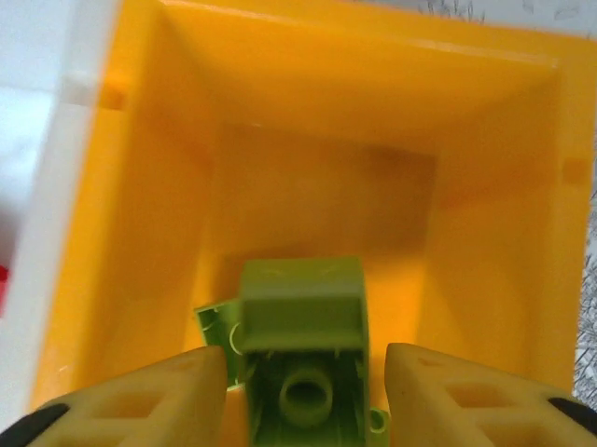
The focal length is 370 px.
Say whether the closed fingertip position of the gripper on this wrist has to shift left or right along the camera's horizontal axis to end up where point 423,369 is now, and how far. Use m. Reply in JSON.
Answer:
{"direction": "right", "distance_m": 0.024}

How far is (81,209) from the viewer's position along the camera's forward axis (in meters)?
0.083

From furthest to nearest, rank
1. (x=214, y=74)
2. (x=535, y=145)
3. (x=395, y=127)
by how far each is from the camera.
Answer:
(x=395, y=127)
(x=214, y=74)
(x=535, y=145)

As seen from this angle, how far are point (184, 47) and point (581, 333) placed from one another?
193 mm

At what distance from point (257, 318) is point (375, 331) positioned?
0.257ft

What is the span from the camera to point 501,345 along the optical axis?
0.320 ft

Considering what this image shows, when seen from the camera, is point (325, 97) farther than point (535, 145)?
Yes

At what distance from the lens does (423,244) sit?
158 mm

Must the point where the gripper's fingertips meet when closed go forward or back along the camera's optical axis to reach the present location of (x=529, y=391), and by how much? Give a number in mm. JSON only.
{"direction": "back", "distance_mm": 28}

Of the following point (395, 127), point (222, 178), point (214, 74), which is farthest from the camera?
point (222, 178)

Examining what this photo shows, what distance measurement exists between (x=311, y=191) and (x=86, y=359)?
10.4 centimetres

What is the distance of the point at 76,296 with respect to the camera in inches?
3.21

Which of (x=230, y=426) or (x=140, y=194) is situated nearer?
(x=140, y=194)

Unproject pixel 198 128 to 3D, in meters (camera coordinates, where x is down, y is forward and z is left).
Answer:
(-0.034, 0.129, 0.037)

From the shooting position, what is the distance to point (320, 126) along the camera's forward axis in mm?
146

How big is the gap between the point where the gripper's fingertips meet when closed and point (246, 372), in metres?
0.015

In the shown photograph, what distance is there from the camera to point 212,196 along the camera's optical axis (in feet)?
0.514

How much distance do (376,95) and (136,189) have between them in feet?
0.246

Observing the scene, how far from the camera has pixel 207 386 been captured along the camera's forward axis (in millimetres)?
78

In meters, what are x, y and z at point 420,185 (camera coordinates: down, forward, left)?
(-0.017, 0.161, -0.053)

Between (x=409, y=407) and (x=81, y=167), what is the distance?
0.297ft

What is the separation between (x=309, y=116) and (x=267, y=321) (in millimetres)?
80

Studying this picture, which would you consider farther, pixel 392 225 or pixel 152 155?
pixel 392 225

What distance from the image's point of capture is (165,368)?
0.254 ft

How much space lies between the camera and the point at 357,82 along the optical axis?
0.105m

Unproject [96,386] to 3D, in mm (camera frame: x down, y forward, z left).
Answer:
(32, 70, 40)

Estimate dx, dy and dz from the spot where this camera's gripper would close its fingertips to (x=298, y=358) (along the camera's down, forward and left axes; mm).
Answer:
(0, 1, 2)
